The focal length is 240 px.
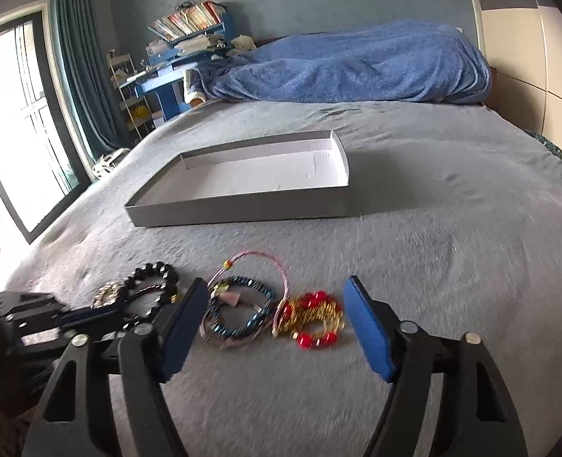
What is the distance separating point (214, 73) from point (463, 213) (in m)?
1.201

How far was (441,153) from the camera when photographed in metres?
0.340

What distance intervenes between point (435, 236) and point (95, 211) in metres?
0.563

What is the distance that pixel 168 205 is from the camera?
263 millimetres

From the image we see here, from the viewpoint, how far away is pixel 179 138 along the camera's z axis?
655 millimetres

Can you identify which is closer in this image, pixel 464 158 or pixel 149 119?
pixel 464 158

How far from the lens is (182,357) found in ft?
0.248

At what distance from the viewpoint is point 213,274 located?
21.7 centimetres

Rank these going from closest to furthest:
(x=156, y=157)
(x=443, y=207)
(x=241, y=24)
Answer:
(x=443, y=207) → (x=156, y=157) → (x=241, y=24)

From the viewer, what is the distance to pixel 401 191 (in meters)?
0.272

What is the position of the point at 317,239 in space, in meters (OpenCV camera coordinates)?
(0.036, 0.011, 0.234)

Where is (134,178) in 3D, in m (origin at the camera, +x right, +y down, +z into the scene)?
(-0.338, -0.114, 0.468)

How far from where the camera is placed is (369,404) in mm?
107

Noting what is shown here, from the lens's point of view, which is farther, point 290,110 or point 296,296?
point 290,110

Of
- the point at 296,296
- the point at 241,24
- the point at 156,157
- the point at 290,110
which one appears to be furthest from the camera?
the point at 241,24

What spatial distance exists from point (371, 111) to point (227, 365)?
0.696 meters

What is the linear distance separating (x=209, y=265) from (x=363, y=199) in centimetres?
18.8

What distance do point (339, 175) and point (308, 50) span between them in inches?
39.46

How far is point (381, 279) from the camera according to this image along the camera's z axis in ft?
0.597

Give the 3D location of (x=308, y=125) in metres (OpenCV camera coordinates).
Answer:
(0.067, -0.245, 0.531)

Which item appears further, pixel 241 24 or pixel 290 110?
pixel 241 24

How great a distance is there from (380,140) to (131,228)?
47.1 centimetres

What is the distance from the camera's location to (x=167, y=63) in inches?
47.36
